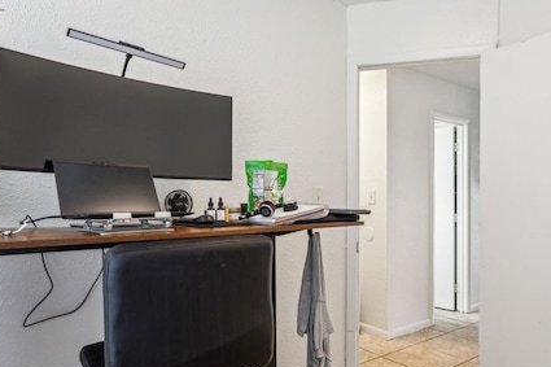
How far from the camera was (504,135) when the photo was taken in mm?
2095

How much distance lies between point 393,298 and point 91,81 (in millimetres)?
3029

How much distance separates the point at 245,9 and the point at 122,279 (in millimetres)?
1649

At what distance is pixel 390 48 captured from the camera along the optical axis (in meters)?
2.48

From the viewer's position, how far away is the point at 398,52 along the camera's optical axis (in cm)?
246

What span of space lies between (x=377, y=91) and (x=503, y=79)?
1.50 meters

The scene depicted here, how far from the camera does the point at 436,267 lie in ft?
14.0

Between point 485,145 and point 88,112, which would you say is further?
point 485,145

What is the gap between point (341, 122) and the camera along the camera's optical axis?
249 cm

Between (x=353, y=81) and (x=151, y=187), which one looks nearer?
(x=151, y=187)

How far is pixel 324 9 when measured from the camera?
2.45 metres

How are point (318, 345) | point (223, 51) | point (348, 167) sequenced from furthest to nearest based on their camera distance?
point (348, 167) → point (223, 51) → point (318, 345)

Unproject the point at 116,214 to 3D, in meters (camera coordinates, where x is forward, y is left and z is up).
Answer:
(1.25, 0.50, -0.10)

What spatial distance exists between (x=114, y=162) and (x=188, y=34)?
81 cm

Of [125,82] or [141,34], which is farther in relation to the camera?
[141,34]

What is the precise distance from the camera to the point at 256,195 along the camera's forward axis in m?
1.64

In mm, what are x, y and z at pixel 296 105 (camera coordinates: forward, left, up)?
(2273, -124, 444)

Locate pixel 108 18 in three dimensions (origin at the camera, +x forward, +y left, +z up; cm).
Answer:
(169, 69, 68)

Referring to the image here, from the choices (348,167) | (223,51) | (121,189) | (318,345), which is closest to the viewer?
(121,189)

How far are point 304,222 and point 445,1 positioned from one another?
182 centimetres

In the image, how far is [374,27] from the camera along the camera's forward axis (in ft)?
8.26

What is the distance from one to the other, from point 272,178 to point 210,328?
2.51 ft

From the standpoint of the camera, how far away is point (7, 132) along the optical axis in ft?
3.94
